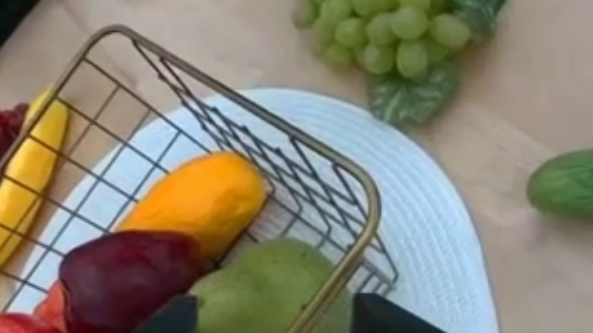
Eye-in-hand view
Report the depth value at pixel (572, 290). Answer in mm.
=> Pixel (572, 290) sits about 310mm away.
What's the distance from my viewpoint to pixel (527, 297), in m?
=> 0.317m.
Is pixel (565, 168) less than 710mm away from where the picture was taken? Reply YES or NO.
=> YES
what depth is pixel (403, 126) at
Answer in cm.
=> I'd estimate 38.5cm.
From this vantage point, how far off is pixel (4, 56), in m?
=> It's 0.619m away.
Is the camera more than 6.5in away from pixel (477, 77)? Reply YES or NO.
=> YES
